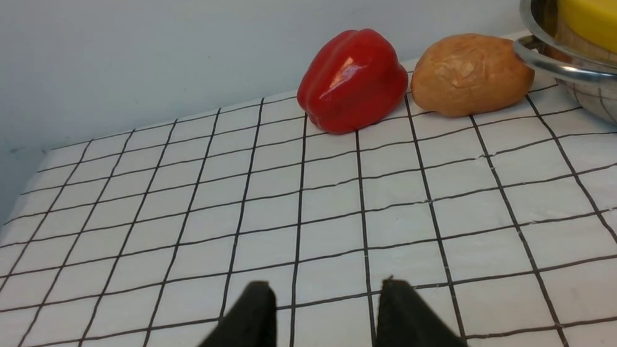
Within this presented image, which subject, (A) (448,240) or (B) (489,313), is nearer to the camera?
(B) (489,313)

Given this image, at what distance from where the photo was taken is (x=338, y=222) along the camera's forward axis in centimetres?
39.0

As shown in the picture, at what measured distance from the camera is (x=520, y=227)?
34.1cm

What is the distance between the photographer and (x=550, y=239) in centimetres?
32.7

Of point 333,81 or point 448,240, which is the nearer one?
point 448,240

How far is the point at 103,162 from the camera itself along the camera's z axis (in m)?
0.559

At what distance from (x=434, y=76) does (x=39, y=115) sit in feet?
1.377

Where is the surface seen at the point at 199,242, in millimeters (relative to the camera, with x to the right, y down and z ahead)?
(-81, 51, 414)

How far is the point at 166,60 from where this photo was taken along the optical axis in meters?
0.570

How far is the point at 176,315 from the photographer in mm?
359

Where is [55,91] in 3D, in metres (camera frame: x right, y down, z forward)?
(-0.262, -0.085, 0.587)

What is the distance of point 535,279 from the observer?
306 millimetres

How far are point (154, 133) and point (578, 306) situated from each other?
0.437m

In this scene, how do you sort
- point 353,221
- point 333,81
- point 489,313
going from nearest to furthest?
point 489,313 → point 353,221 → point 333,81

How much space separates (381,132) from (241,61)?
18.2cm

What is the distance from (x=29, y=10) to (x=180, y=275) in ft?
1.057

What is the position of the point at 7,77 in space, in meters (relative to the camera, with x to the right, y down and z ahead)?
(-0.307, -0.098, 0.577)

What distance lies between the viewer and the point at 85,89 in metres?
0.587

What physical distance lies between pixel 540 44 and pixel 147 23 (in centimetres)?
35.9

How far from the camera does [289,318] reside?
0.330 metres

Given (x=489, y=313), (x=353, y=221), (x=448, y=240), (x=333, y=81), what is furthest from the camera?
(x=333, y=81)

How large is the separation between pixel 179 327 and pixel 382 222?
0.487ft

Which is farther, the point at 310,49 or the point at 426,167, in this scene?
the point at 310,49
